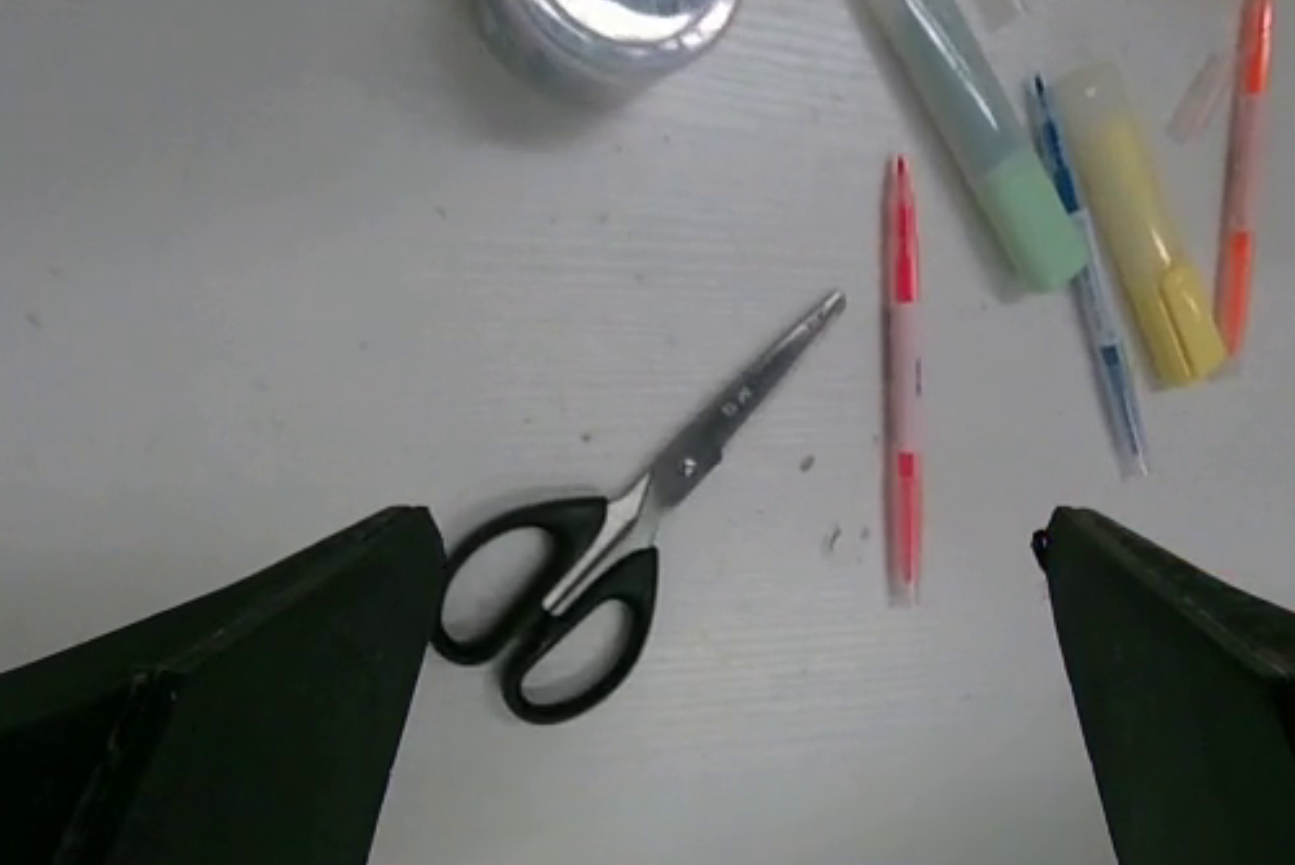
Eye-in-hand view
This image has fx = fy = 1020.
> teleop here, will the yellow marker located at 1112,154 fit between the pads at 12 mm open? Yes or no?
No
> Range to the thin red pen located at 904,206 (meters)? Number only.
0.319
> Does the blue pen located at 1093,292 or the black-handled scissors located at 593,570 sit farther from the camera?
blue pen
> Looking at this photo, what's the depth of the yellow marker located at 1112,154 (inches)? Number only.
13.2
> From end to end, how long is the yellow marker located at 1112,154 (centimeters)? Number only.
11.4
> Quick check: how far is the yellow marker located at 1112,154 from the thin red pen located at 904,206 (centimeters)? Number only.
7.6
